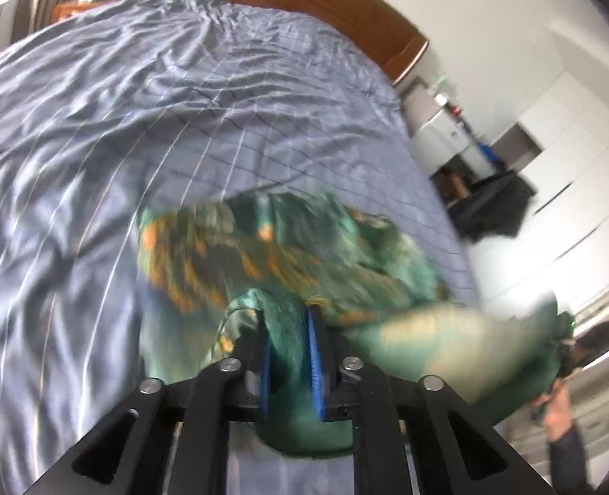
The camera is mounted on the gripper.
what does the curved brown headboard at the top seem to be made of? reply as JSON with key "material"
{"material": "wood"}
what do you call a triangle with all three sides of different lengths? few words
A scalene triangle
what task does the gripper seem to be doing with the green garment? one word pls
Folding
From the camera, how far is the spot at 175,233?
9.0 inches
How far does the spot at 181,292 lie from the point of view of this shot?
7.5 inches
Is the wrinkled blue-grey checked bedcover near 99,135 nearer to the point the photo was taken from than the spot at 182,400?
no
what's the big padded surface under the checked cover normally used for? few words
Sleeping or resting on
